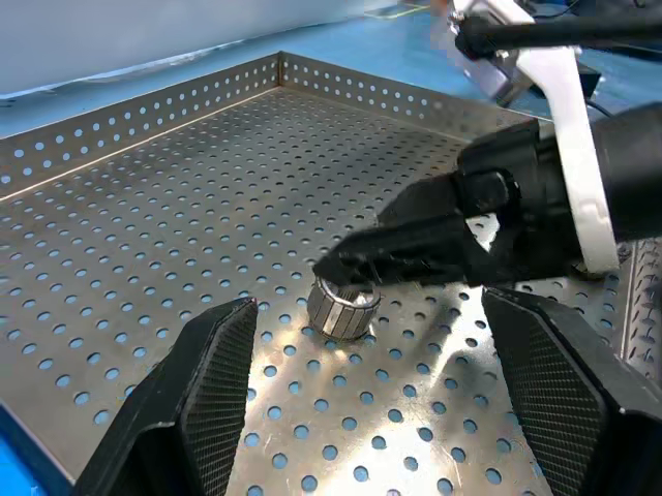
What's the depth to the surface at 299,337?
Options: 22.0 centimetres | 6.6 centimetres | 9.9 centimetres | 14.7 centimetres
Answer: 22.0 centimetres
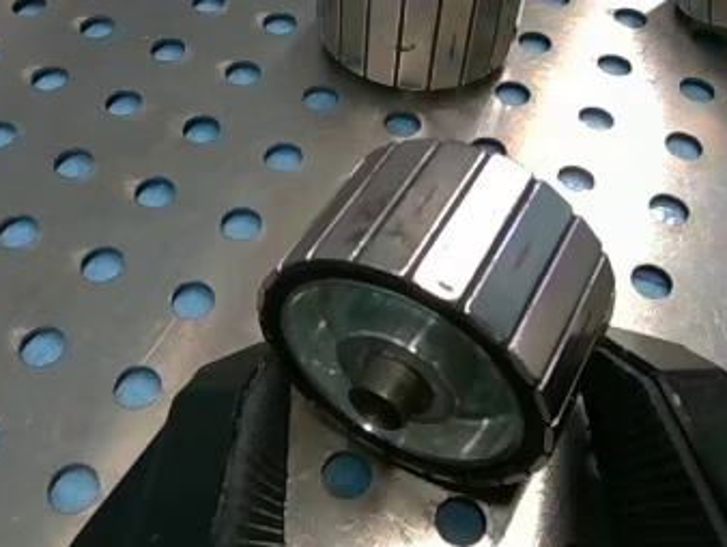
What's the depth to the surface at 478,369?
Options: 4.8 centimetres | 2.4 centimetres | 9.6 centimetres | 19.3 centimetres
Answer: 9.6 centimetres
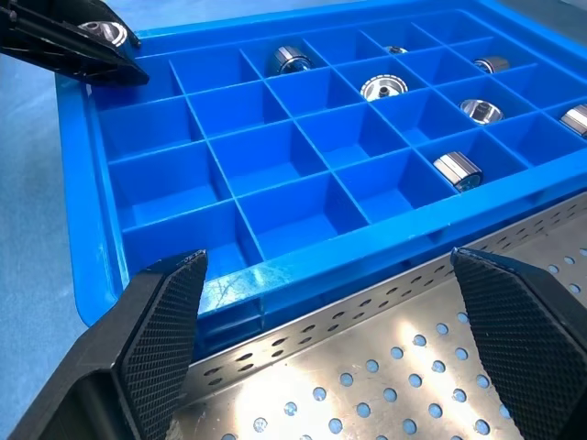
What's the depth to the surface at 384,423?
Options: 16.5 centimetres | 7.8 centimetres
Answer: 16.5 centimetres
